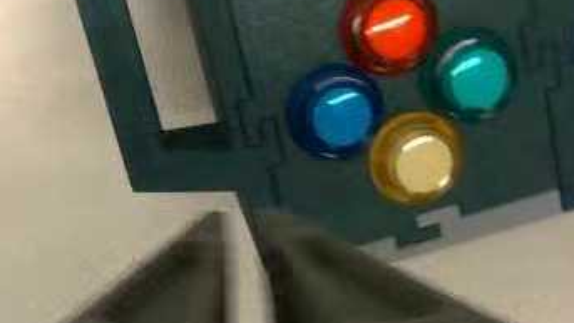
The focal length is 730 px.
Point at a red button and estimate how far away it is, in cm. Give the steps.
Pixel: (389, 15)
Opposite edges: (343, 25), (435, 25)
Size in pixels = 435 − 343 = 92 px
Real size ≈ 3.0 cm
Depth = focal length × real size ÷ size in pixels = 730 × 3.0 ÷ 92 = 23.8 cm
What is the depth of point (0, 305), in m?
0.347
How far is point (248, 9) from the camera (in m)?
0.239
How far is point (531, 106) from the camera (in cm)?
25.4
